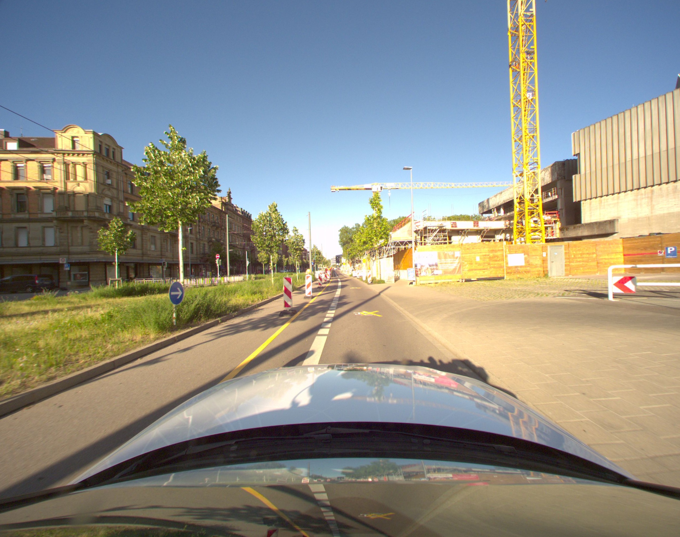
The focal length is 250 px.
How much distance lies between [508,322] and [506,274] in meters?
14.6

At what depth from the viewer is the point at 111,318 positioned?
6766mm

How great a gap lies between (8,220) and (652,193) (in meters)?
71.6

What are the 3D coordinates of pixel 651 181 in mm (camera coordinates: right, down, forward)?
(31795, -8775, 26366)

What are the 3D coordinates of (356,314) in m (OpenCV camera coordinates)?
(0.38, 1.53, 8.28)

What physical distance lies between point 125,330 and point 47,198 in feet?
133

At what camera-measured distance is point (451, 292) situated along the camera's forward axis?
41.1 feet

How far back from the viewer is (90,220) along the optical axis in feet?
99.9

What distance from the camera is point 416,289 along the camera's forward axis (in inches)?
595

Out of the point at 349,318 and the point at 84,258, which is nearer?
the point at 349,318

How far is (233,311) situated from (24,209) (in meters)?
42.4

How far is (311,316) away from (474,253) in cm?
1474

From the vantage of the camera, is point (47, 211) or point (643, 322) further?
point (47, 211)

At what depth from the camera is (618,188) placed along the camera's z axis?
2870 cm

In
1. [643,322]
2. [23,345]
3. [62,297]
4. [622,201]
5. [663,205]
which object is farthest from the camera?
[622,201]

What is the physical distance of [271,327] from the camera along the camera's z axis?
6547mm

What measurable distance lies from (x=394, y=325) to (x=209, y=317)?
5.33m

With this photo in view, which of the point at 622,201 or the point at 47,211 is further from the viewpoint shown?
the point at 47,211

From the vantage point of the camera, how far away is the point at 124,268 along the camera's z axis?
34.8 m

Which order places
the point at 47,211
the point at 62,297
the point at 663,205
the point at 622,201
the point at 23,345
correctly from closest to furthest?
the point at 23,345 < the point at 62,297 < the point at 663,205 < the point at 622,201 < the point at 47,211

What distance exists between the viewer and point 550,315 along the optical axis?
6.34 metres

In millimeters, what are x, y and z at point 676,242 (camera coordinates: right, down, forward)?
(20771, -1532, 15914)

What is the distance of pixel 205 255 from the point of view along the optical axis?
55023 mm
